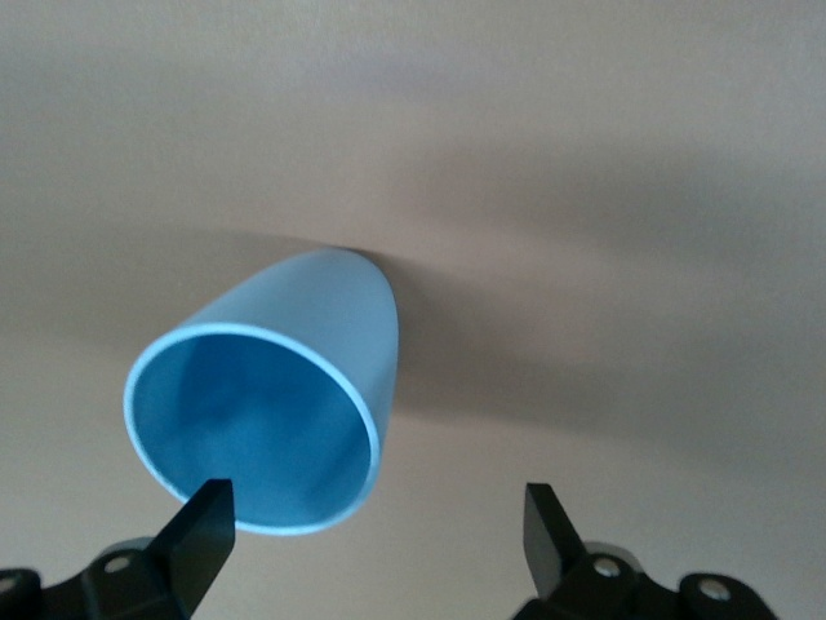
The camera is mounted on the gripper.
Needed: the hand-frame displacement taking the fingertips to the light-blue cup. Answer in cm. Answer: 5.3 to the left / 2.0 up / 5.1 forward
